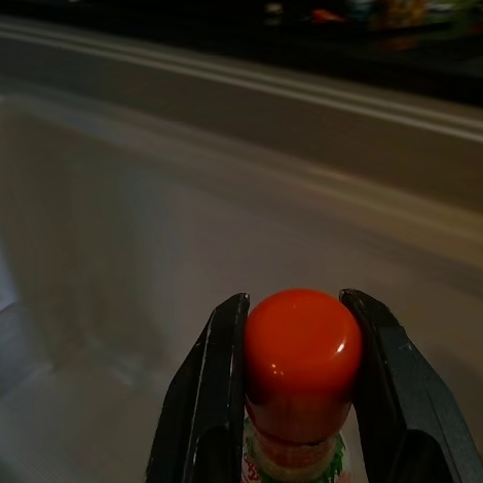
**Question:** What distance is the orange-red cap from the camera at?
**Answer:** approximately 82mm

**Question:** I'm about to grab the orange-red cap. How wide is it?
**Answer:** approximately 22mm

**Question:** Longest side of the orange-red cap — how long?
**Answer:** approximately 31mm

